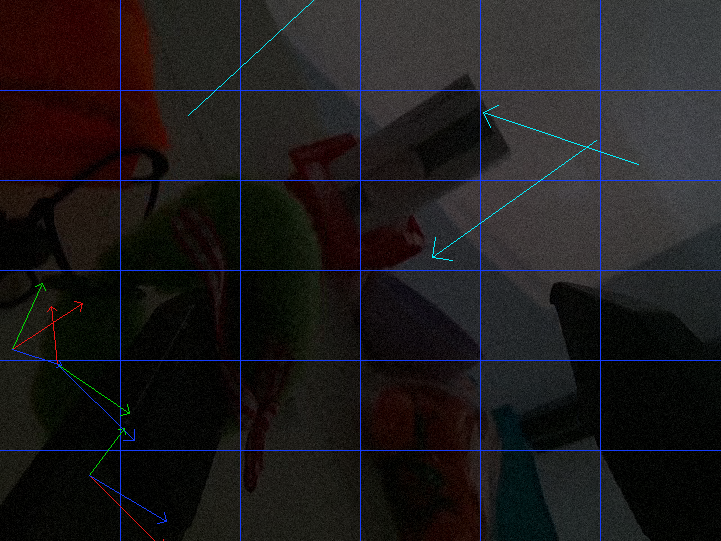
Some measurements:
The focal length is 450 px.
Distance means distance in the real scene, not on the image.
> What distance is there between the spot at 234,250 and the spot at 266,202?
12 mm.
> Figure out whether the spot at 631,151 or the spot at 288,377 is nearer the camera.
The spot at 288,377.
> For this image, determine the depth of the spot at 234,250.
89 mm.
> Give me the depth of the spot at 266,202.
90 mm.
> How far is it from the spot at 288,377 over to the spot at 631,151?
887 mm.
